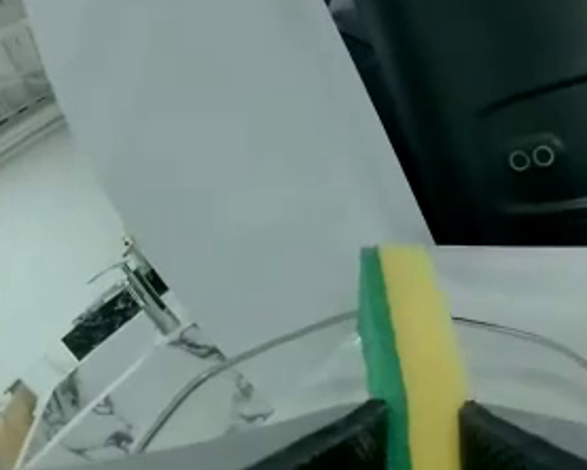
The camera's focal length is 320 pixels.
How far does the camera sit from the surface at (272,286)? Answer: ~260 millimetres.
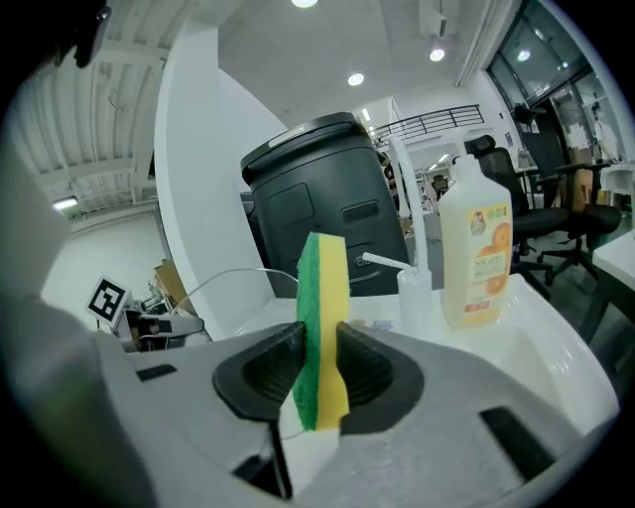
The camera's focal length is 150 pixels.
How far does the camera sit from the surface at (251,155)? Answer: ~442 millimetres.
